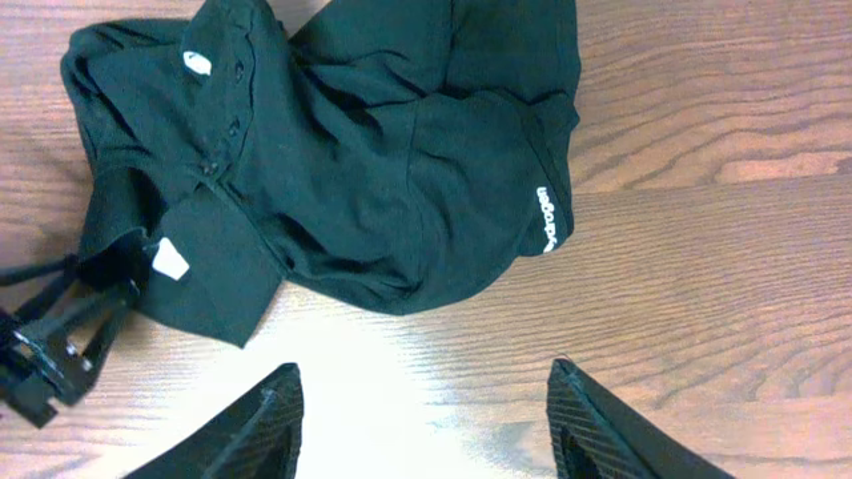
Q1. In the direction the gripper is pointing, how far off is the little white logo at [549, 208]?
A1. 9.4 in

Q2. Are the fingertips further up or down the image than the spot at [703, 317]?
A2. down

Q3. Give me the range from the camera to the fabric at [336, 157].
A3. 12.6 in

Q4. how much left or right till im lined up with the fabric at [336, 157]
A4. left 2.6 in

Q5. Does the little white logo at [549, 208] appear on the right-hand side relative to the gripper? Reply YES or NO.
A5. YES

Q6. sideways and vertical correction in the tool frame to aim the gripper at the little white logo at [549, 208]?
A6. right 3.7 in and down 1.8 in

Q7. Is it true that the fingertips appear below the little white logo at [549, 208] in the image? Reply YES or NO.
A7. YES

